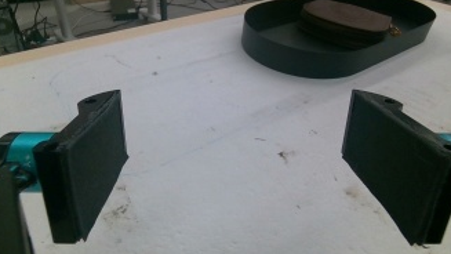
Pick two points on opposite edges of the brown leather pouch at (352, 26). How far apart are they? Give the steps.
True span ~ 10.6 cm
Opposite edges: (301, 12), (386, 36)
Span in pixels = sqrt((386 - 301)**2 + (36 - 12)**2) = 88 px
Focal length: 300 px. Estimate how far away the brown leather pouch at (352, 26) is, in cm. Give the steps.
Depth = focal length * true span / span in pixels = 300 * 10.6 / 88 = 36.1 cm
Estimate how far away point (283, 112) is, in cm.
26.4
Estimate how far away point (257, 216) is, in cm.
18.2
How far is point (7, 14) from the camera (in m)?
1.298
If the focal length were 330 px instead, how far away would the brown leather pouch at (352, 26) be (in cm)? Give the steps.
Depth = focal length * true span / span in pixels = 330 * 10.6 / 88 = 39.8 cm
